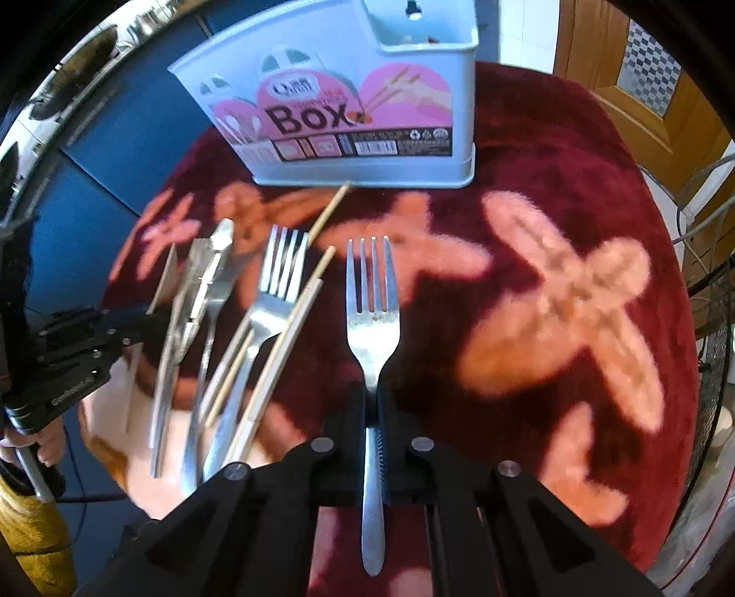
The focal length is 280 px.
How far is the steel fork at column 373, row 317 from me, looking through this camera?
13.4 cm, roughly.
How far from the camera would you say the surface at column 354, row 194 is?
Around 18.7 cm.
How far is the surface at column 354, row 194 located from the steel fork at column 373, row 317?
approx 10.3 cm
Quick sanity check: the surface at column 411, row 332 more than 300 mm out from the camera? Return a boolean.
false
